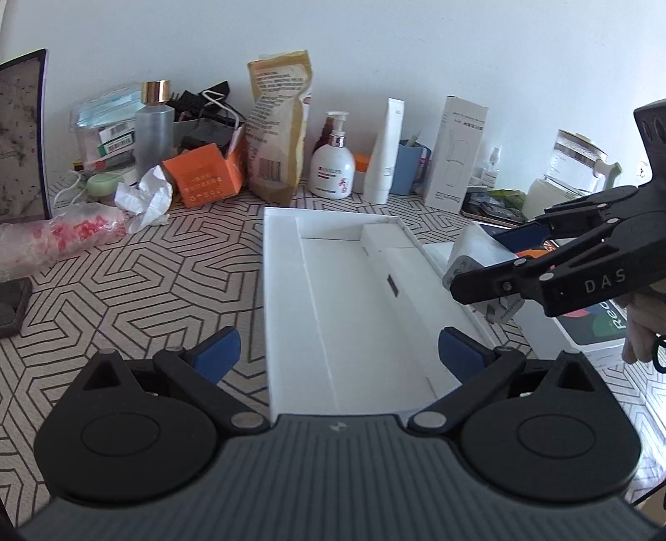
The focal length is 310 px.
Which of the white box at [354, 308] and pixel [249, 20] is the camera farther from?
Pixel [249, 20]
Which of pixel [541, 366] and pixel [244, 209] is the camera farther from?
Pixel [244, 209]
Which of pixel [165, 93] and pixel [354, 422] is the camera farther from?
Pixel [165, 93]
